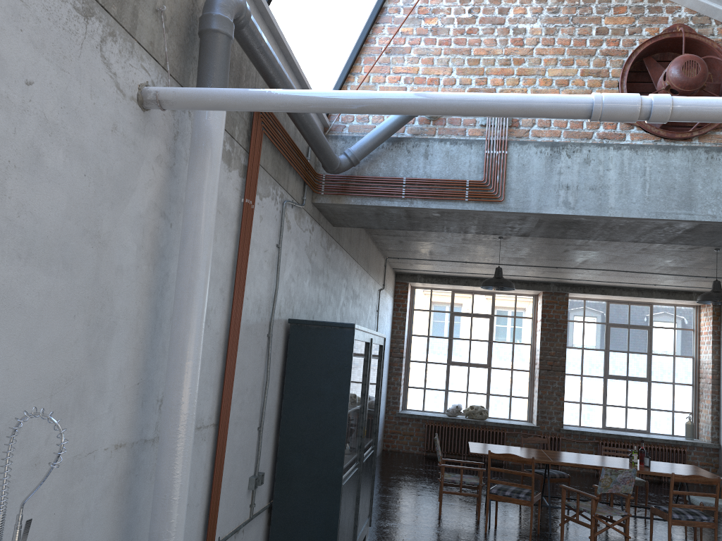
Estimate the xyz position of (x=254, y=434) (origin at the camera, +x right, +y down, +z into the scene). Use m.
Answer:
(-0.79, 1.21, 4.61)

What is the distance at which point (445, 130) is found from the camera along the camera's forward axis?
5.91m

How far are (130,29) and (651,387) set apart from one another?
45.2ft

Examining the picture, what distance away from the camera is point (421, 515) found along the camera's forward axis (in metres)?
8.27

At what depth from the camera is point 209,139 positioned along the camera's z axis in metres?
2.91

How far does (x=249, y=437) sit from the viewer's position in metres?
4.52

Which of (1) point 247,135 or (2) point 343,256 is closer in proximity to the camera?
(1) point 247,135

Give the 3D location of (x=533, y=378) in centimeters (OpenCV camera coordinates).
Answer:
(386, 243, 1402)

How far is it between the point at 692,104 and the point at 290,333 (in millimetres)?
3588

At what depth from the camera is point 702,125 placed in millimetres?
5830

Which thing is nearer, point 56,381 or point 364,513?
point 56,381

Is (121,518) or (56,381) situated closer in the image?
(56,381)

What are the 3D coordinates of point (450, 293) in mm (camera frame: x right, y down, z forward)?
(2108, 537, 14660)

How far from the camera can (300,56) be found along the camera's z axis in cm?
505

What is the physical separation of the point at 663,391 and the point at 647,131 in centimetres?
976

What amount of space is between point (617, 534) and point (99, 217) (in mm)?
8034

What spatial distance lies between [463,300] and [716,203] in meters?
9.35

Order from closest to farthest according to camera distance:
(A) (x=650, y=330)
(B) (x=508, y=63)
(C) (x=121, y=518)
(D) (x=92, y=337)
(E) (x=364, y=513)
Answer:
(D) (x=92, y=337), (C) (x=121, y=518), (B) (x=508, y=63), (E) (x=364, y=513), (A) (x=650, y=330)

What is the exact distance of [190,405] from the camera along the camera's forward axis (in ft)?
9.08

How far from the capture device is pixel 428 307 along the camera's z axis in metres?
14.7

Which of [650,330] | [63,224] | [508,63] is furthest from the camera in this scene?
[650,330]

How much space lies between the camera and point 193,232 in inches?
112

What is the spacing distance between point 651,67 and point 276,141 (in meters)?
3.67
